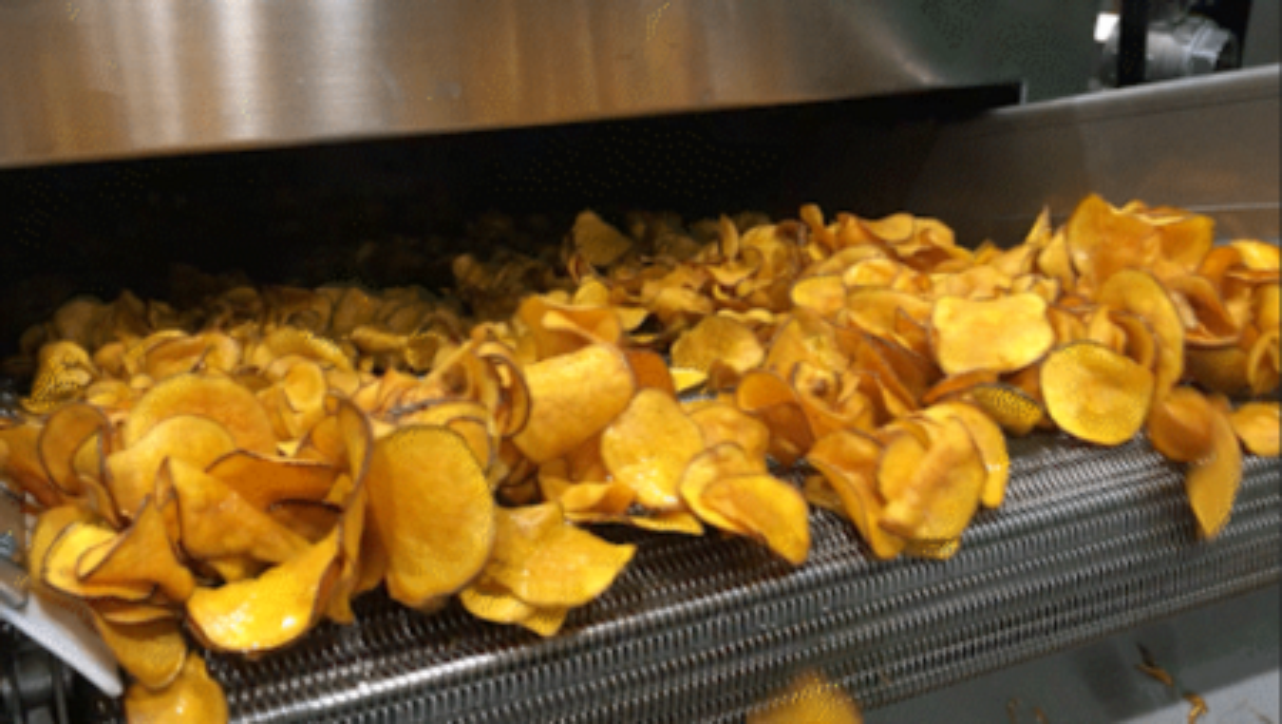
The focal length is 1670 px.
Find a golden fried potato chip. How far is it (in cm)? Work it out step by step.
Position in the image: (431, 511)
Endpoints: (420, 426), (440, 597)
Size in pixels = sqrt((440 - 420)^2 + (597 - 426)^2) = 172 px
Real size ≈ 5.5 cm
Depth = focal length * real size / size in pixels = 1670 * 5.5 / 172 = 53.4 cm
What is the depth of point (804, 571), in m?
0.598
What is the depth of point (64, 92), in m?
0.692
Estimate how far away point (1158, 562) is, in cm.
68.6
